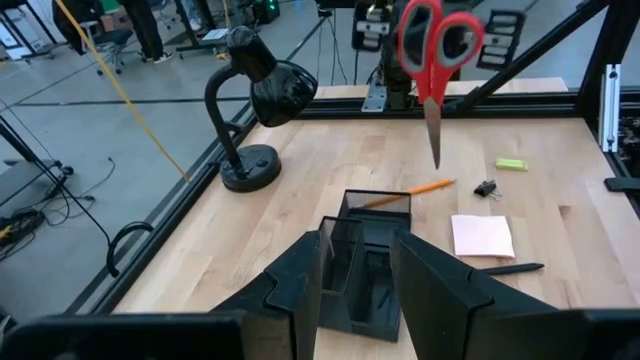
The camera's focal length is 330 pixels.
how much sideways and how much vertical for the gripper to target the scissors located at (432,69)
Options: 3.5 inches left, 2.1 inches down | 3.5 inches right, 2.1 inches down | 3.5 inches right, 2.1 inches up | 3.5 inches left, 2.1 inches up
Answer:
3.5 inches right, 2.1 inches up
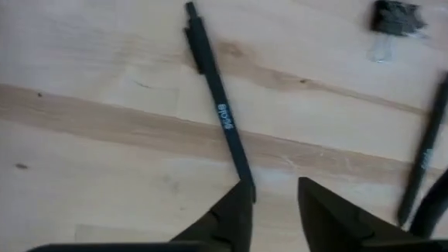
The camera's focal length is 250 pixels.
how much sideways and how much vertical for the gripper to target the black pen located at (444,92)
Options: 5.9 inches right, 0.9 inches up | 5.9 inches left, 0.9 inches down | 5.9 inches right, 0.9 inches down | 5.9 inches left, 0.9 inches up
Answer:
5.9 inches right, 0.9 inches up
